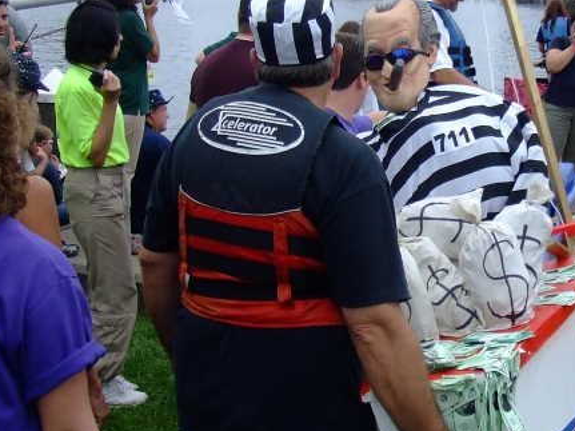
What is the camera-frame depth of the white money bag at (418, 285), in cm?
243.4
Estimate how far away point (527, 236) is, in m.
2.69
